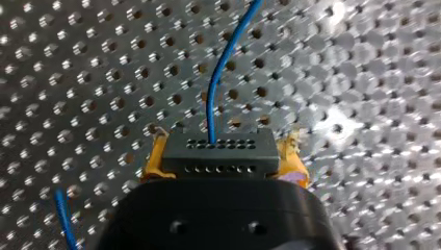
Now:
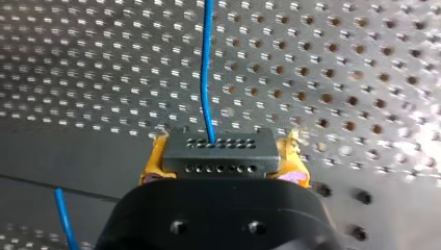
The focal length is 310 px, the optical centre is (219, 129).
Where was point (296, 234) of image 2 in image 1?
on the gripper
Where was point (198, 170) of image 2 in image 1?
moved
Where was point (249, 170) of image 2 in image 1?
moved
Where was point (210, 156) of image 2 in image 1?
moved
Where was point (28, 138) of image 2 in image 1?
out of view
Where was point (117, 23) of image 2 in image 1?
out of view
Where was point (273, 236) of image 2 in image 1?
on the gripper
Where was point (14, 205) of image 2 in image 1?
out of view
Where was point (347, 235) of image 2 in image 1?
out of view
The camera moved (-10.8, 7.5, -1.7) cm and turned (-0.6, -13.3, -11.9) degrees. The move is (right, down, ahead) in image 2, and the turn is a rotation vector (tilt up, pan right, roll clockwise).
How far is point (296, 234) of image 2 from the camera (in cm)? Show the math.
In image 1: it moves with the camera, so can't triangulate
Depth ≈ 7.0 cm
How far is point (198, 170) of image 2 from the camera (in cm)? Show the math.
In image 1: it moved, so can't triangulate
Depth ≈ 11.8 cm
